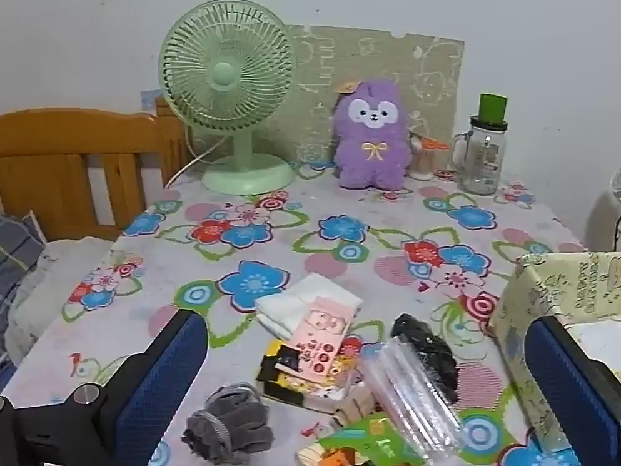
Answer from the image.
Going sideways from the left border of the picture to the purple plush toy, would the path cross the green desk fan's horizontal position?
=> yes
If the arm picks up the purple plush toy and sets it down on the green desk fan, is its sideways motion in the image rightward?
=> no
